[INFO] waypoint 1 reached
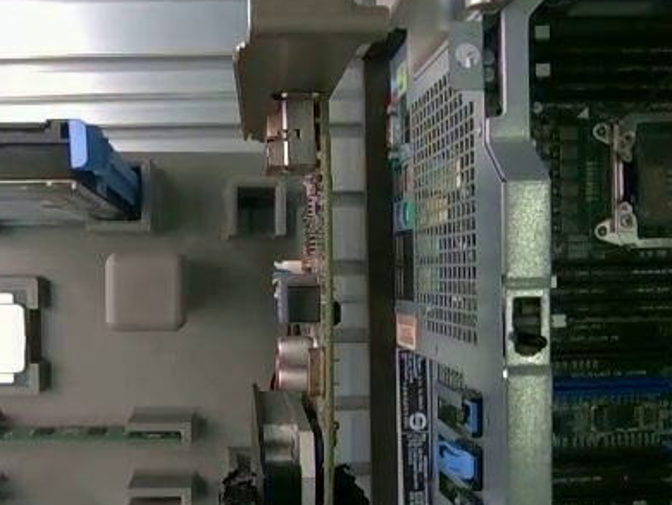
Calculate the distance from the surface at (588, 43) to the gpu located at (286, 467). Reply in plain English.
Somewhere around 33.8 cm.
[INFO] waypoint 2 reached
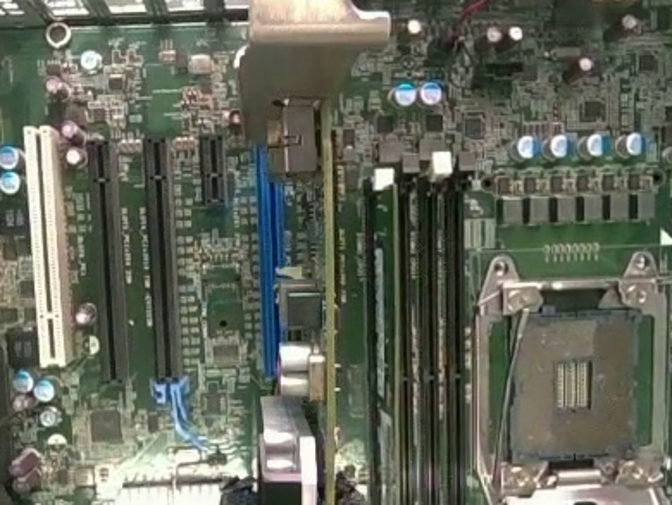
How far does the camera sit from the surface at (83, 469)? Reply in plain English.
It's about 24.7 cm away.
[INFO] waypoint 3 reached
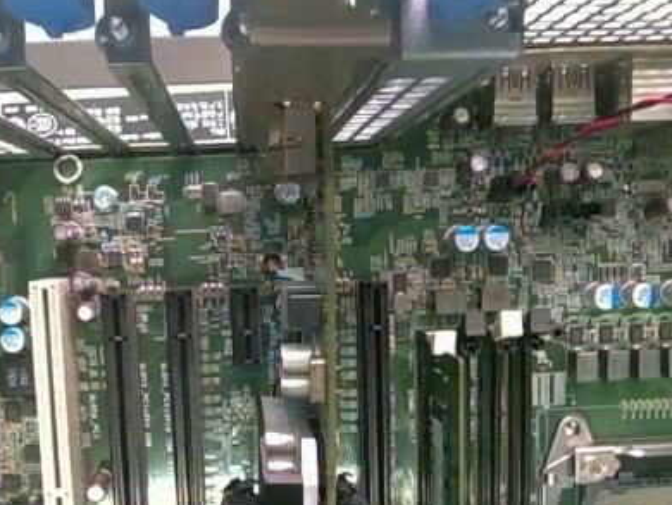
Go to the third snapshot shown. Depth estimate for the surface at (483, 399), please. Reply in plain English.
Its depth is about 22.8 cm.
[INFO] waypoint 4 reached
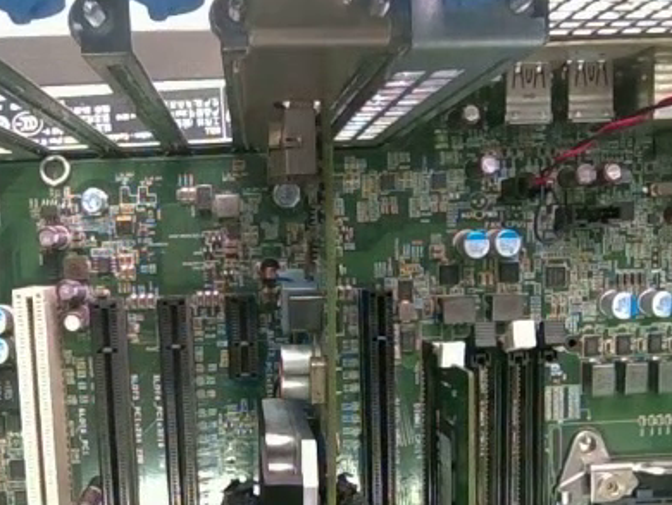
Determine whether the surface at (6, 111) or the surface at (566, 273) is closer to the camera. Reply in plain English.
It's the surface at (6, 111).
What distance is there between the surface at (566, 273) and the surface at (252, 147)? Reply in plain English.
Approximately 10.5 cm.
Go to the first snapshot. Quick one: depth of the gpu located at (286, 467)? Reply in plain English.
Approximately 13.1 cm.
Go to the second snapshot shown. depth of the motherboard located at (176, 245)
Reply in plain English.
25.2 cm from the camera.
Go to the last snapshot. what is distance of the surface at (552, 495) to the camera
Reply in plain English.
Somewhere near 22.0 cm.
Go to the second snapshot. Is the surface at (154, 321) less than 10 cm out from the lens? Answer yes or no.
no
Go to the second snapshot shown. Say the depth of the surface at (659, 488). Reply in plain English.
Somewhere near 27.0 cm.
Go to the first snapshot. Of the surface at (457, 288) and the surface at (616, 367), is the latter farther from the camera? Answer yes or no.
yes
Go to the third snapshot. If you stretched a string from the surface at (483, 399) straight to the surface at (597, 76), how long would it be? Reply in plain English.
Around 10.6 cm, point to point.
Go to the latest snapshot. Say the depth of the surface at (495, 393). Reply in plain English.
About 21.5 cm.
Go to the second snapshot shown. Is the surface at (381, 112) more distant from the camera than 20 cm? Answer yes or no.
yes
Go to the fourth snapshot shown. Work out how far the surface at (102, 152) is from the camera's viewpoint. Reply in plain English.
Looks like 19.7 cm.
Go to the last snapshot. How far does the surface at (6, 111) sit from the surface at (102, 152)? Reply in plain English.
That's roughly 6.0 cm.
